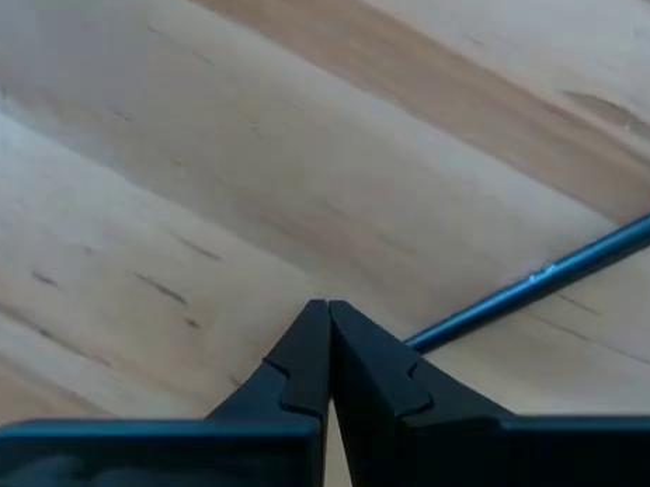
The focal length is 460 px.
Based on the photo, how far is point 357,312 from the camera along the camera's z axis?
0.10 meters

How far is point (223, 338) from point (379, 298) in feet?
0.12

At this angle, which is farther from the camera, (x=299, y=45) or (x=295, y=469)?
(x=299, y=45)

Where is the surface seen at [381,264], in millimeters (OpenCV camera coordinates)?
(13, 5, 105)

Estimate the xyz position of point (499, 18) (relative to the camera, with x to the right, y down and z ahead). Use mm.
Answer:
(36, -47, 97)

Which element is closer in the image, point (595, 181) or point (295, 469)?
point (295, 469)

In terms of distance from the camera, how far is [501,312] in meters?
0.11

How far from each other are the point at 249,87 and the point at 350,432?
72 mm

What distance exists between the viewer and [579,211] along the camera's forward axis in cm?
10.5

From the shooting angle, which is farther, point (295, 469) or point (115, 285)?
point (115, 285)

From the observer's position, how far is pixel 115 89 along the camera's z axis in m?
0.10

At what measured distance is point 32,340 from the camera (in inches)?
4.09

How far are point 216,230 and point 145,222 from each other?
16 mm

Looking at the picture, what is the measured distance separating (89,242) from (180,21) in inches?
2.07

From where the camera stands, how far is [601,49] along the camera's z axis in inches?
3.90

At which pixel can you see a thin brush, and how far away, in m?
(576, 261), 0.106 m

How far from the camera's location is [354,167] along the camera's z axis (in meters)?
0.10

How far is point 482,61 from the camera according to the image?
9.8 cm
